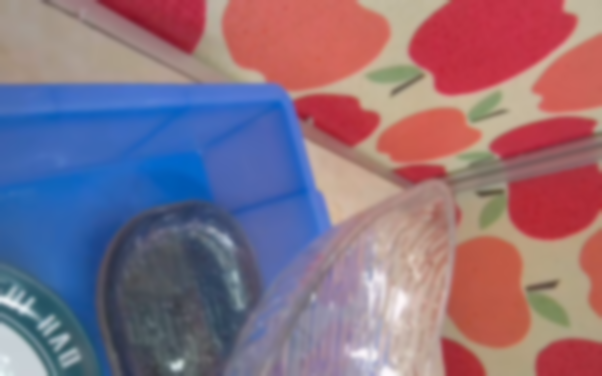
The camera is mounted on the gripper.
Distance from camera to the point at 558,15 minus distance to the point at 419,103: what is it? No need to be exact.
Approximately -0.11 m
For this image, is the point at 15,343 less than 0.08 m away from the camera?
No
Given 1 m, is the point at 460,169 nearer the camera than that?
Yes
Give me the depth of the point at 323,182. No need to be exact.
Approximately 0.51 m
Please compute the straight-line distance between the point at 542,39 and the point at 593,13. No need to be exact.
Approximately 0.04 m
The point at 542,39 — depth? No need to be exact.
Approximately 0.50 m
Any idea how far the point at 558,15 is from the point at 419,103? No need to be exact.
Approximately 0.15 m
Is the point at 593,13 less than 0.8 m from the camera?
Yes
